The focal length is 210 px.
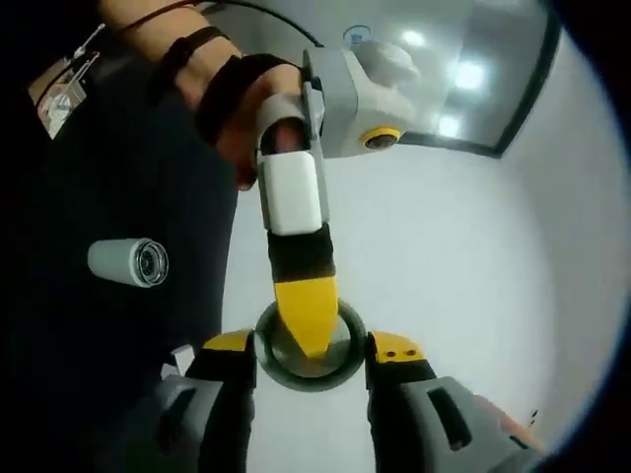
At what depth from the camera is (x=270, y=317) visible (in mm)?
105

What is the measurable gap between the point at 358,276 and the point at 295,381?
24.72 inches

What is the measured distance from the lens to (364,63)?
0.079 meters

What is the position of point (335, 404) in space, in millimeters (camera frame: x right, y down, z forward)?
(71, 572, 528)

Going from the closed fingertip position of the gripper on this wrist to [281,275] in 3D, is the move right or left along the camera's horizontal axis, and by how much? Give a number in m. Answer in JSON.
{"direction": "left", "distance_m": 0.025}

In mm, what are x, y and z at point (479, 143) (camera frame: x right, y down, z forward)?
(1032, -580, 895)

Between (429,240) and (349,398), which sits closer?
(349,398)

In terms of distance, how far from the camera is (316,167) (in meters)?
0.077

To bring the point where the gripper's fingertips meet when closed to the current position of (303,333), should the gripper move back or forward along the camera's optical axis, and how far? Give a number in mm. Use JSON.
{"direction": "back", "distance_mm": 39}

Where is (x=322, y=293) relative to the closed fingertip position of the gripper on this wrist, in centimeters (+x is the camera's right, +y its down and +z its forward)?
(-0.8, -3.2, -4.4)

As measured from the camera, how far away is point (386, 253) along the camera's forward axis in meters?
0.724

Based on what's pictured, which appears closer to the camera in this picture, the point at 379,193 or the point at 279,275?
the point at 279,275

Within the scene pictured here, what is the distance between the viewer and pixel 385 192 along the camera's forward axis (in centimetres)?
82.6

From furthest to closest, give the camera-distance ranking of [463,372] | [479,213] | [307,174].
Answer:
[479,213]
[463,372]
[307,174]

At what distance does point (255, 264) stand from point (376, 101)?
2.339 feet

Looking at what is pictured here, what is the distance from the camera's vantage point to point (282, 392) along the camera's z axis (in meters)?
0.552

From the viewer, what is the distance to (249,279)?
2.333 ft

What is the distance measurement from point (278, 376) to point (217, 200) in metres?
0.692

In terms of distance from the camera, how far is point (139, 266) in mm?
172

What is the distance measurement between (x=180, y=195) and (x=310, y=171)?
0.523 m

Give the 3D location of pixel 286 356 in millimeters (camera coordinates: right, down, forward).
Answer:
(-16, 66, 99)

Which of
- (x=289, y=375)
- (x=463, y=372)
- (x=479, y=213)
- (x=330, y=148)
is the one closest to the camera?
(x=289, y=375)

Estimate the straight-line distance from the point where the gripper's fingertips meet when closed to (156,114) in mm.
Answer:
529

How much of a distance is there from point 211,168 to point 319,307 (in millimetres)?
687

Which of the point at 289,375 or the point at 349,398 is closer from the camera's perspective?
the point at 289,375

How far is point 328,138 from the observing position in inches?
4.59

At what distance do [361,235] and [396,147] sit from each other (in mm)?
541
